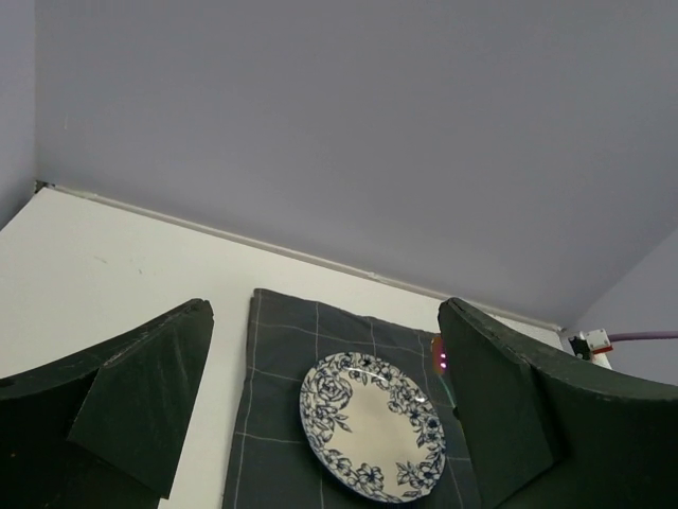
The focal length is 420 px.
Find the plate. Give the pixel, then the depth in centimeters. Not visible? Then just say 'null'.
372,440, 53.5 cm
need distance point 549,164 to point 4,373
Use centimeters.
~84.3 cm
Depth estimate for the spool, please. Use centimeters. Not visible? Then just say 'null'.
null
